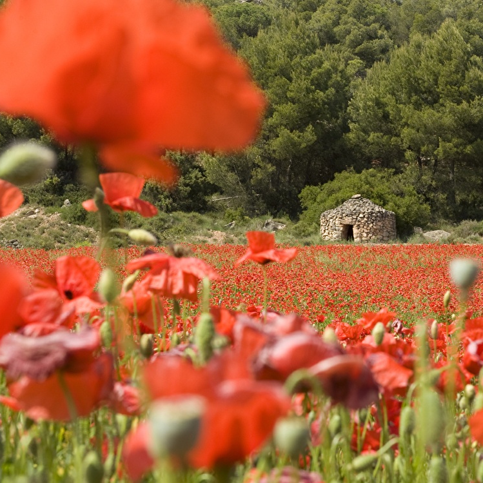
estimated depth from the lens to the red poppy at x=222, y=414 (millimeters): 420
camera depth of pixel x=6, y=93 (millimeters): 467
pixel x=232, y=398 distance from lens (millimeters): 416
